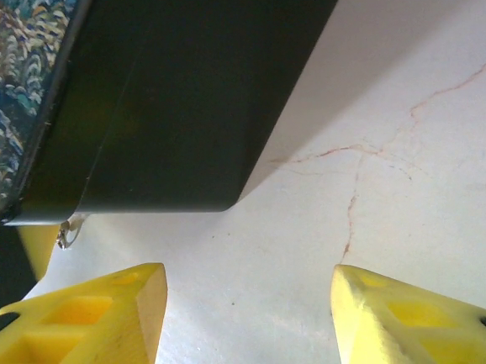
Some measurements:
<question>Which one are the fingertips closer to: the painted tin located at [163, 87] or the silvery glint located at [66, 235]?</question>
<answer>painted tin</answer>
